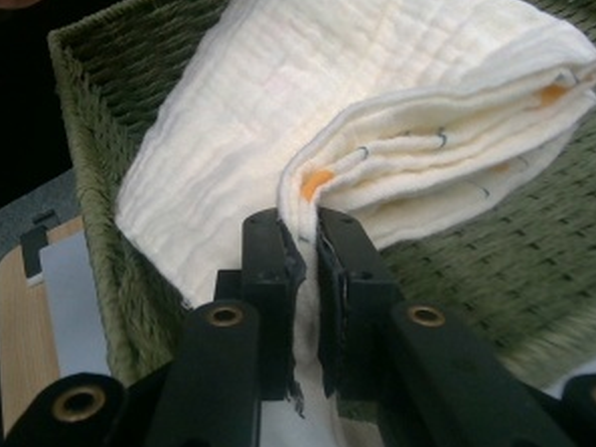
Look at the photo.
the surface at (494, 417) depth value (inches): 2.0
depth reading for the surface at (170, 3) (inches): 10.0
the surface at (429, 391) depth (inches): 2.2
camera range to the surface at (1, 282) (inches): 12.2
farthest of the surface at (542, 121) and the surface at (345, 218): surface at (542, 121)
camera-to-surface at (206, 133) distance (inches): 5.8
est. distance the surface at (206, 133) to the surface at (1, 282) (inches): 10.4
